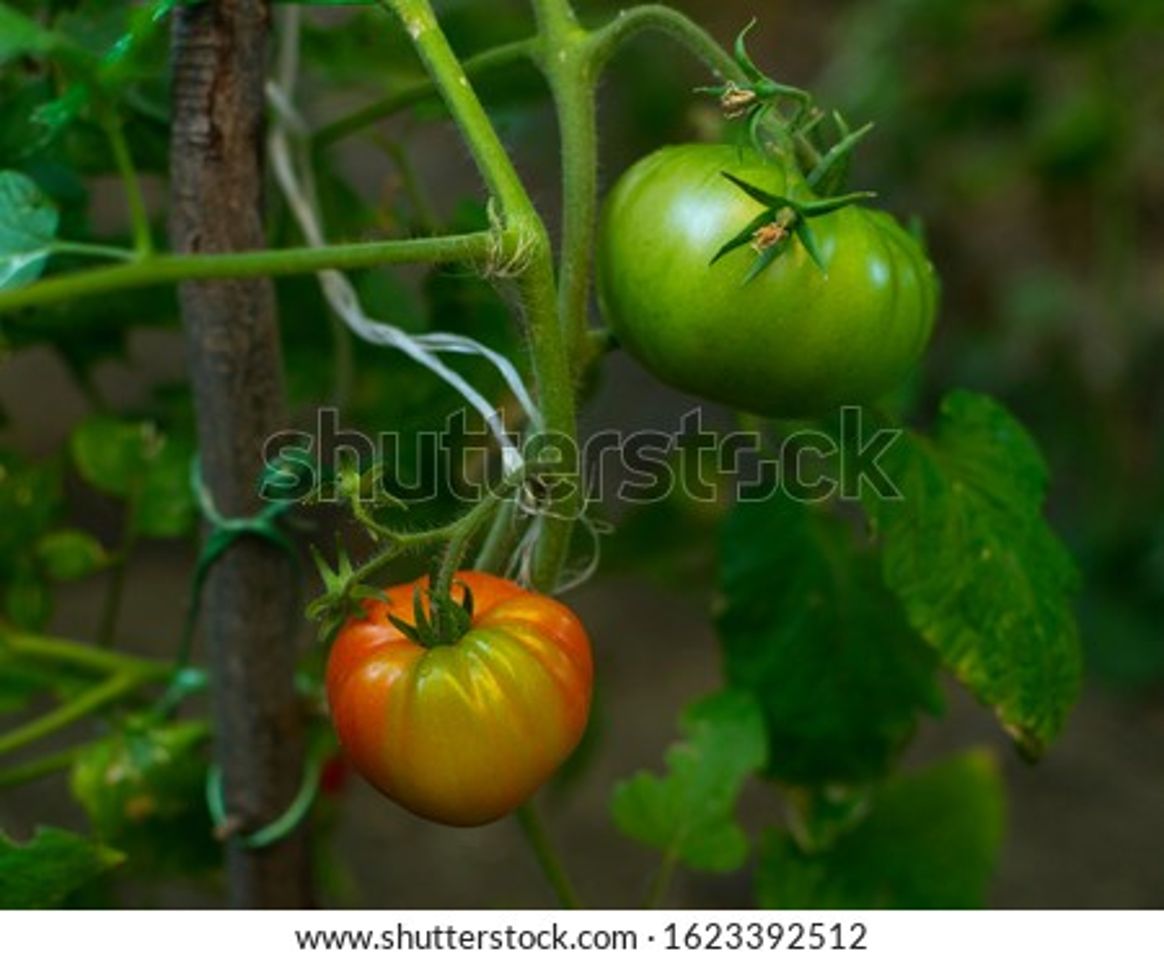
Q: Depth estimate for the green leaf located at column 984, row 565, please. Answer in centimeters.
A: 60.5
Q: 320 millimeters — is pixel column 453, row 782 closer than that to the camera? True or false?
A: False.
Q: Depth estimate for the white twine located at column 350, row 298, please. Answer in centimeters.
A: 61.8
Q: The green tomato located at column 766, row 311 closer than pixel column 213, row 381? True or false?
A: True.
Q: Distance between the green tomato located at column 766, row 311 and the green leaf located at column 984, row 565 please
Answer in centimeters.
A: 12.2
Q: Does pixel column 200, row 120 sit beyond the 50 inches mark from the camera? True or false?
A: False.
